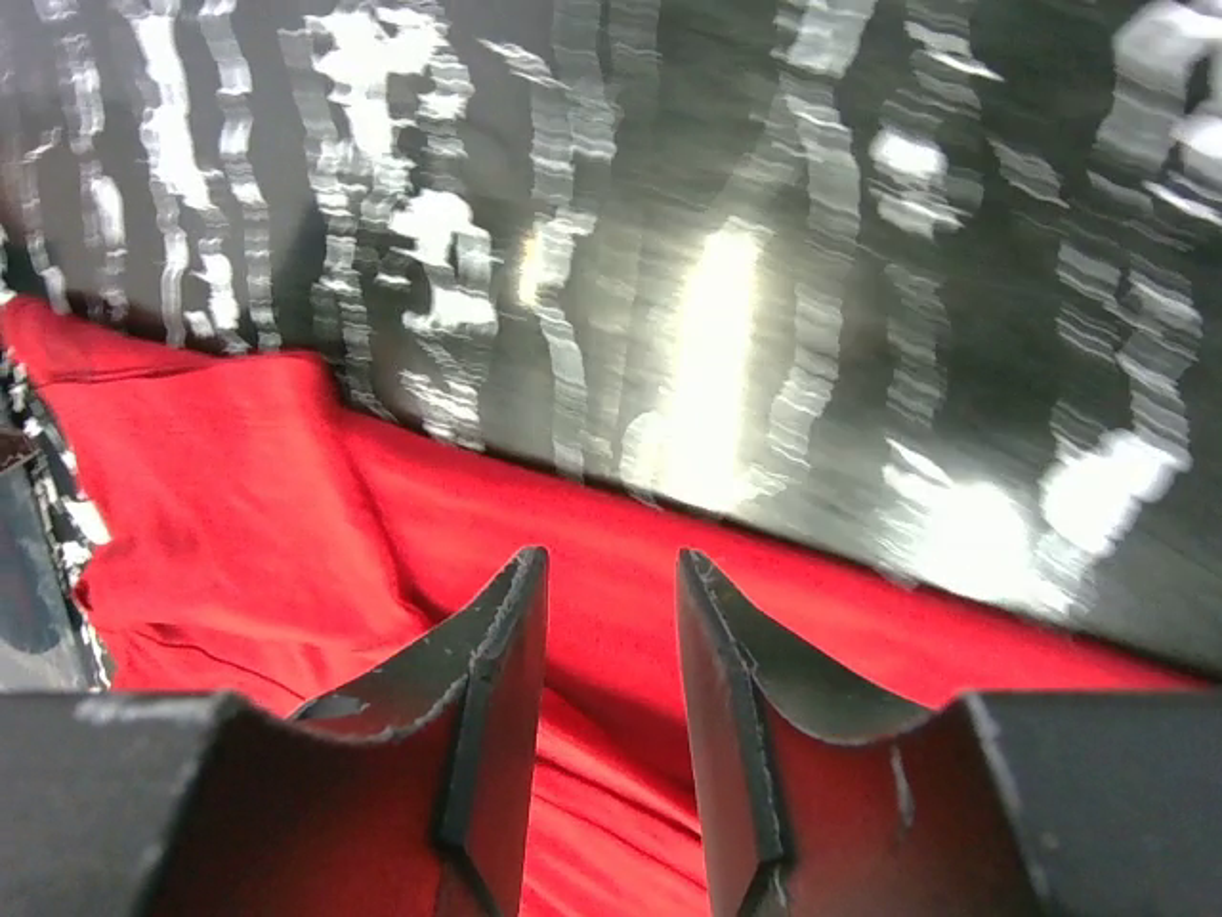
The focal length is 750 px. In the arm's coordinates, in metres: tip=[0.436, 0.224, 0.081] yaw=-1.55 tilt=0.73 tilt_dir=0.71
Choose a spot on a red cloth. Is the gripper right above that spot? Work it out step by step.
Red cloth: at (294, 533)
Where the gripper would land: (736, 466)
Offset right in the picture ~ -0.171 m
Offset up in the picture ~ -0.049 m
Picture right, in the arm's axes = (cos(yaw), sin(yaw)) = (cos(-1.55), sin(-1.55)) = (0.021, -1.000)
Picture up, in the arm's axes = (-sin(yaw), cos(yaw)) = (1.000, 0.021)
Move = offset right * picture right + offset up * picture up = -0.171 * (0.021, -1.000) + (-0.049) * (1.000, 0.021) = (-0.053, 0.170) m
New position = tip + move = (0.436, 0.224) + (-0.053, 0.170) = (0.383, 0.394) m
Length of the move = sqrt((-0.053)**2 + 0.170**2) = 0.178 m
Lined up (within 0.02 m)? 0.178 >= 0.02, so no
